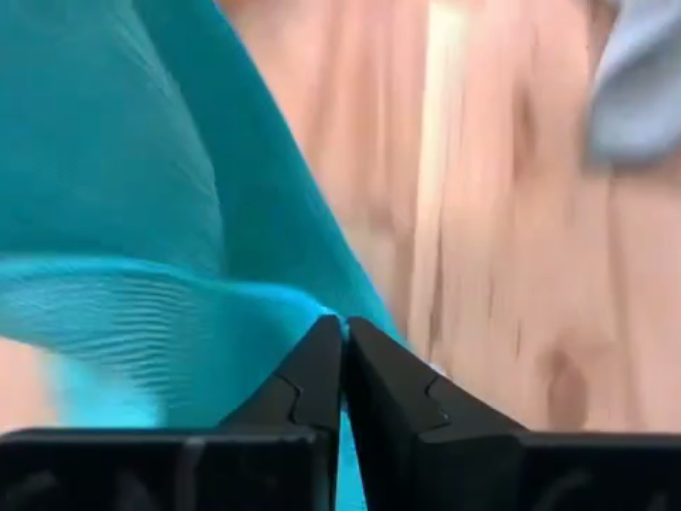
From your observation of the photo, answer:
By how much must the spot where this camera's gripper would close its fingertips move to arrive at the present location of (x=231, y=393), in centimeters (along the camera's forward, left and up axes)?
(5.7, 4.3, -3.1)

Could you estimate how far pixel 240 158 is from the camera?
0.197m

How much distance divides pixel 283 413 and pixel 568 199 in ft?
0.644

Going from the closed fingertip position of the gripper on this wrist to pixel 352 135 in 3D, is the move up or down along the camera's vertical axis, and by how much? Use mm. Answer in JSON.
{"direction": "up", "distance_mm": 75}

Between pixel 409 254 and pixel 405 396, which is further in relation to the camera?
pixel 409 254

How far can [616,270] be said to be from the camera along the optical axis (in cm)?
20.7

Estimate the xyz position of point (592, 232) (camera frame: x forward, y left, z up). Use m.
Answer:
(0.212, -0.112, 0.010)

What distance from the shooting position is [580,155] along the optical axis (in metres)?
0.226

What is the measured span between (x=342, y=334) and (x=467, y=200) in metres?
0.135

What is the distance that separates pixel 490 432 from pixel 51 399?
16.1cm

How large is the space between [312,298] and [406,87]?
11.6 cm

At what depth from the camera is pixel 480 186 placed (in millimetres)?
213

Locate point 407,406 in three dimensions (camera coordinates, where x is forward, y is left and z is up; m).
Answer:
(0.065, -0.009, -0.021)

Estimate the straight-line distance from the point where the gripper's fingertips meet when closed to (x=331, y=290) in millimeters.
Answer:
77

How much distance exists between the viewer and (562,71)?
0.796ft

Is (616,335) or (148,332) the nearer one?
(148,332)

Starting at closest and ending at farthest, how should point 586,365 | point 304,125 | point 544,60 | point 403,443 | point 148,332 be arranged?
point 403,443 → point 148,332 → point 586,365 → point 304,125 → point 544,60

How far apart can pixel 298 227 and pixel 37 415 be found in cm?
12.0

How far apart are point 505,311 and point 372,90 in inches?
4.69

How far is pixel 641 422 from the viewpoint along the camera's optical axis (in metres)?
0.185

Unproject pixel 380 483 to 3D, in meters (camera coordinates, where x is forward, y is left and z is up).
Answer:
(0.074, -0.006, -0.037)

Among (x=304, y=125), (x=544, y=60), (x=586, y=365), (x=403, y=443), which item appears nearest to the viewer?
(x=403, y=443)

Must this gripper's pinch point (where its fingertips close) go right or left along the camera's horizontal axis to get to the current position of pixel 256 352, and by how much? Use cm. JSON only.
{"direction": "left", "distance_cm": 3.5}

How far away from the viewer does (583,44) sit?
0.825 ft

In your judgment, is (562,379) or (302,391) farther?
(562,379)

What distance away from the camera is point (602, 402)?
0.186 metres

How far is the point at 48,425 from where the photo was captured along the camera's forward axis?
6.11 inches
